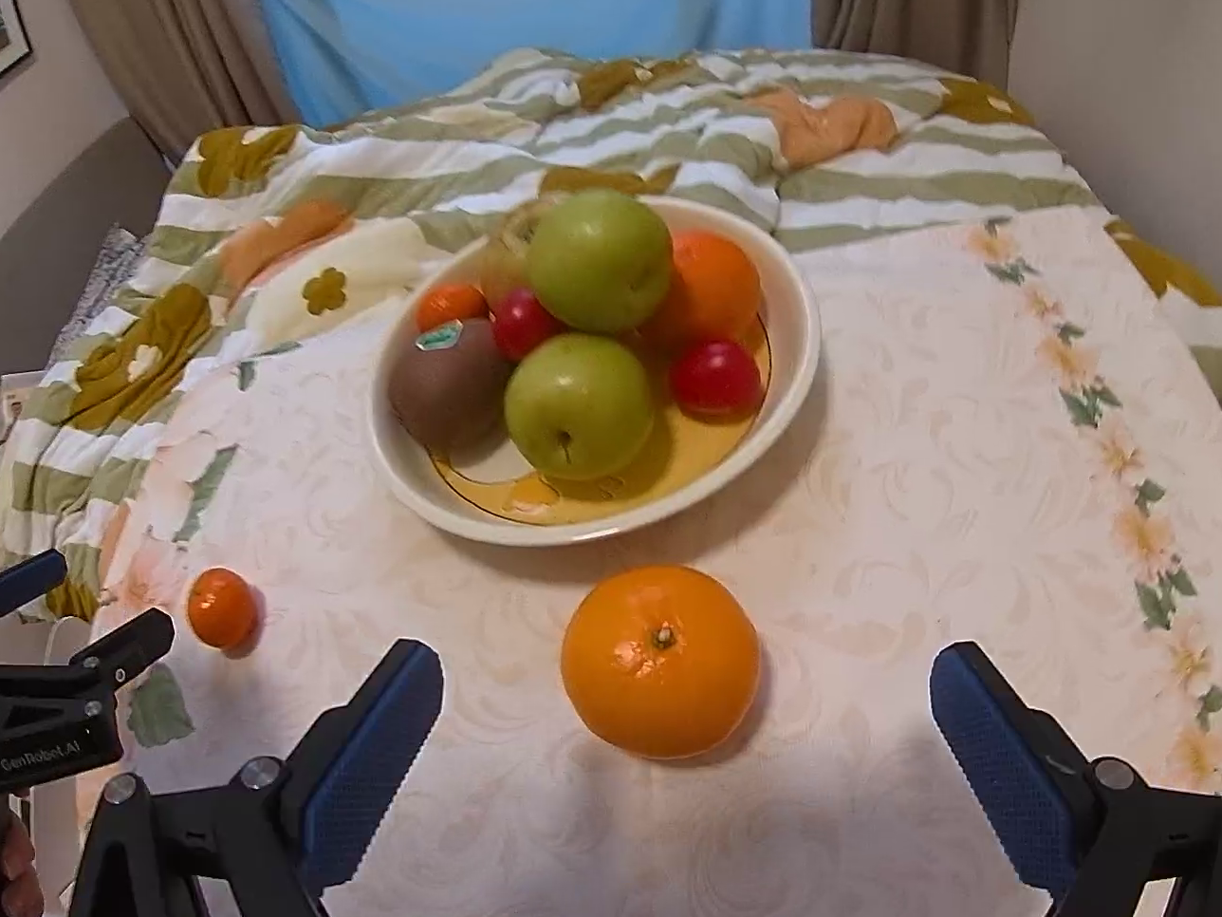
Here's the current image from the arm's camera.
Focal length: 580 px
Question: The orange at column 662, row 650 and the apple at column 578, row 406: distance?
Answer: 8.8 cm

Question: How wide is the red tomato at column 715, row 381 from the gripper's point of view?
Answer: 3.5 cm

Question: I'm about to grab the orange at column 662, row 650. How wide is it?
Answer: 5.6 cm

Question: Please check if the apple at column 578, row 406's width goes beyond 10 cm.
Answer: No

